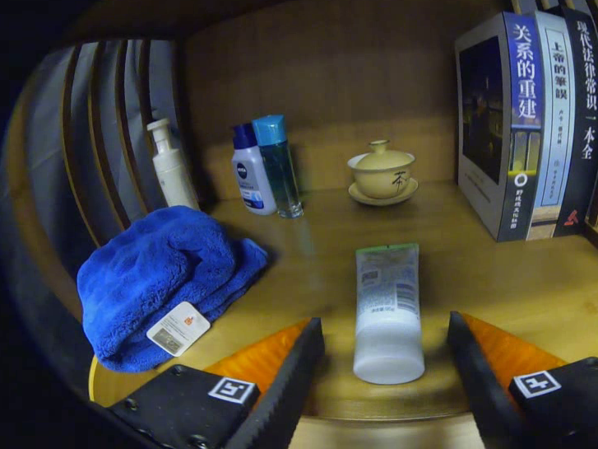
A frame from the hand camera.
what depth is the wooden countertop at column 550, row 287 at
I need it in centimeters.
approx. 13.4 cm
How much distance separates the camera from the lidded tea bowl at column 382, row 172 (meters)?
approx. 0.291 m
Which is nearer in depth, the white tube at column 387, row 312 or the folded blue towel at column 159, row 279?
the white tube
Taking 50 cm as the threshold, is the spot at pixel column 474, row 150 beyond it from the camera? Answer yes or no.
no
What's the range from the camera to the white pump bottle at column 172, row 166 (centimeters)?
approx. 35.7 cm
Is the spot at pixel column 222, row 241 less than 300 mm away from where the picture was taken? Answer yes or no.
yes
